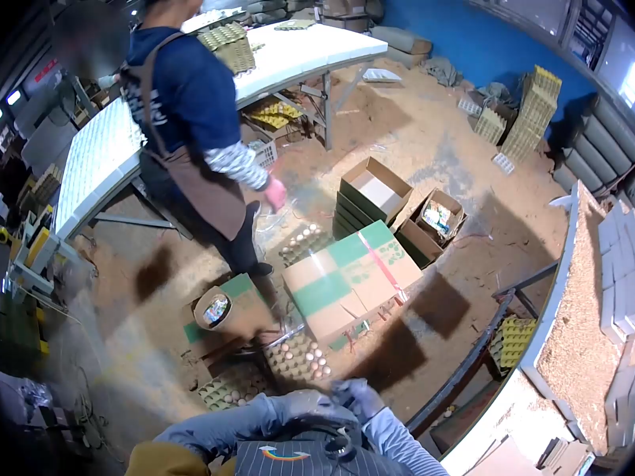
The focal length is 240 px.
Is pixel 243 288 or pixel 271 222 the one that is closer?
pixel 243 288

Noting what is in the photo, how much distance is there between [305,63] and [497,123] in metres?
1.936

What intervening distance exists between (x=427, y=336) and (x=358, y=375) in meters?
0.464

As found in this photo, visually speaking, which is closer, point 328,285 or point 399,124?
point 328,285

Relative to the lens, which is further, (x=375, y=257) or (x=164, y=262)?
(x=164, y=262)

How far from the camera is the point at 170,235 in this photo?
63.25 inches

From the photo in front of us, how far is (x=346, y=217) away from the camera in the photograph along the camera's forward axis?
44.28 inches

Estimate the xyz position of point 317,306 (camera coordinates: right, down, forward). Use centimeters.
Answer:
(0.0, 22.4, 78.2)

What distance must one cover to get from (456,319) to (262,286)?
118.4cm

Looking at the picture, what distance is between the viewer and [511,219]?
1488 millimetres

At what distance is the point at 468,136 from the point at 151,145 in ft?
8.169

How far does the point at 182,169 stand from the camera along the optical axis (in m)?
0.608

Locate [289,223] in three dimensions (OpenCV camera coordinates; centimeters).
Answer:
(-18.3, -9.3, 160.1)

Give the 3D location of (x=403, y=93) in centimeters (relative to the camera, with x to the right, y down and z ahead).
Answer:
(92.6, -158.2, 220.0)

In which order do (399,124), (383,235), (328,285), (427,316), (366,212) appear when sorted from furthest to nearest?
1. (399,124)
2. (427,316)
3. (366,212)
4. (383,235)
5. (328,285)

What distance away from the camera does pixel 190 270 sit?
4.976 ft

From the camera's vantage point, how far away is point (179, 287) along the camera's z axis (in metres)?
1.490

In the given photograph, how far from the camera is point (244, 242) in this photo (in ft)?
3.599

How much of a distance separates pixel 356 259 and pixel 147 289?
1.666 meters

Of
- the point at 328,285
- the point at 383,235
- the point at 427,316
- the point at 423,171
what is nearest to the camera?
the point at 328,285

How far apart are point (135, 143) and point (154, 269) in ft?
3.291

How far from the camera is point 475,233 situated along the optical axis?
4.976ft

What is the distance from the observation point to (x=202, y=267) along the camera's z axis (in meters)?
1.502
